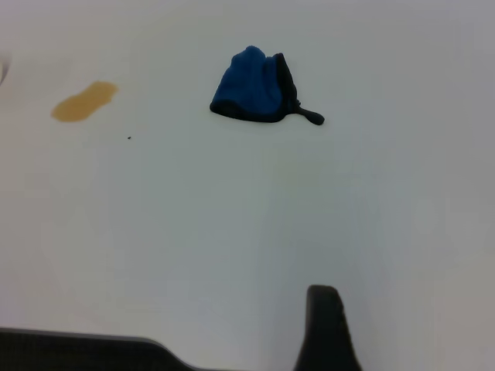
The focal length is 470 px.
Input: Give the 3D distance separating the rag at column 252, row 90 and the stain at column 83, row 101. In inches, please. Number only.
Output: 8.9
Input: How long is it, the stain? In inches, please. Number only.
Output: 3.5
